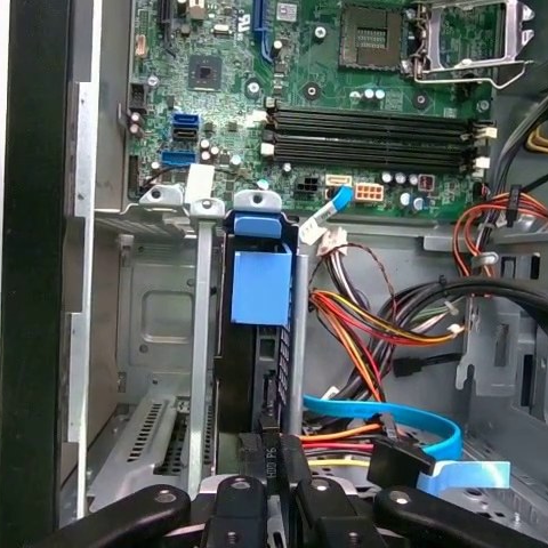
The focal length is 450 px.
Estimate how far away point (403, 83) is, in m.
0.30
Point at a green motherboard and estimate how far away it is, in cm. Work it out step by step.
Pixel: (212, 59)
Opposite edges: (131, 98), (489, 112)
Size in pixels = sqrt((489 - 131)**2 + (112 - 98)**2) = 358 px
Physical size ~ 24.1 cm
Depth = focal length * physical size / size in pixels = 450 * 24.1 / 358 = 30.3 cm
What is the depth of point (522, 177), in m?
0.32
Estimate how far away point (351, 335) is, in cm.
25.6
